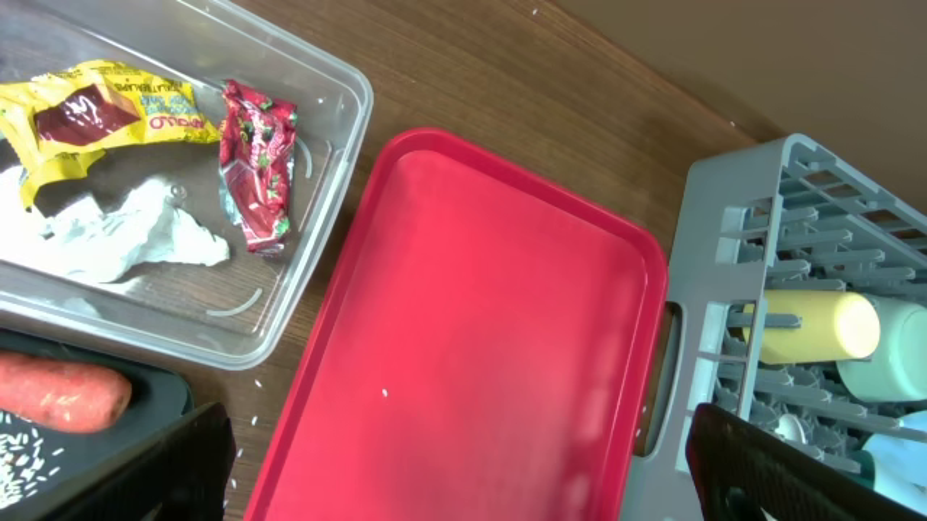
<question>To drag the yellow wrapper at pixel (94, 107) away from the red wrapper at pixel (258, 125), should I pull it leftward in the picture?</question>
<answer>yes</answer>
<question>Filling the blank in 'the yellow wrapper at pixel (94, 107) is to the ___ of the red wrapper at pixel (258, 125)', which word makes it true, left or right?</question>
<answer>left</answer>
